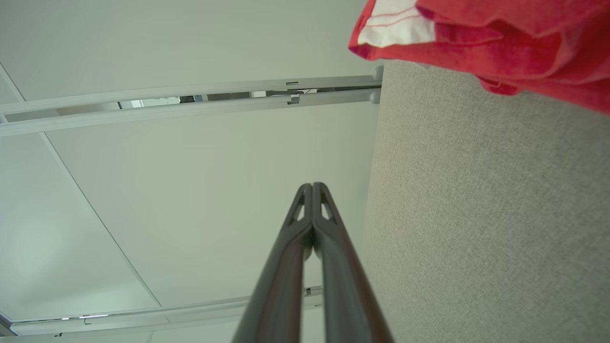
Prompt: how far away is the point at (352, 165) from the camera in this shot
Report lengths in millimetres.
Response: It's 869 mm away.

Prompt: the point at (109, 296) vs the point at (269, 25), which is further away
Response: The point at (109, 296).

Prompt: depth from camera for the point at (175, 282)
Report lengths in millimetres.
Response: Around 1127 mm.

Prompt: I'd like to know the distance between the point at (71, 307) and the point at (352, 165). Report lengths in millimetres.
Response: That's roughly 1508 mm.

